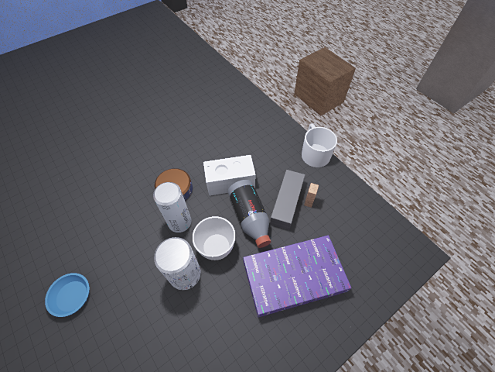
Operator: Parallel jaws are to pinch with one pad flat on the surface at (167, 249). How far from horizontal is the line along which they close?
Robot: 90 degrees
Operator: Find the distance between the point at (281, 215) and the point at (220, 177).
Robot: 161 millimetres
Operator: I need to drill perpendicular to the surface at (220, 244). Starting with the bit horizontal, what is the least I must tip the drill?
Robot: 90 degrees
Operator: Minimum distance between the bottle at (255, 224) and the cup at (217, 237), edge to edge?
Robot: 23 millimetres
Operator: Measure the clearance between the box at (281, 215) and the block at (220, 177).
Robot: 61 millimetres
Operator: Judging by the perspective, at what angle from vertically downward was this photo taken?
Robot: 32 degrees
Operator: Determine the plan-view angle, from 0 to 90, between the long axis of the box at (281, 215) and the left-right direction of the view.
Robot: 71 degrees
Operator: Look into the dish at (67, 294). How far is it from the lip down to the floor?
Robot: 16 millimetres
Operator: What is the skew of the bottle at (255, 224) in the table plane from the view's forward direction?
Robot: 20 degrees
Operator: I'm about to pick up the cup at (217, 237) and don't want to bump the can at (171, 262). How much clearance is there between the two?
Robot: 10 millimetres
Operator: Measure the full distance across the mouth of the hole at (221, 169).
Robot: 29 millimetres
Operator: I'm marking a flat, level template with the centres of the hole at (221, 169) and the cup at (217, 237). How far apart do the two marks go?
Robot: 164 millimetres
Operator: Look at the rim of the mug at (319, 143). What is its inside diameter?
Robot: 72 millimetres
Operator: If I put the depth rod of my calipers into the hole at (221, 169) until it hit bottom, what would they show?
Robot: 10 millimetres
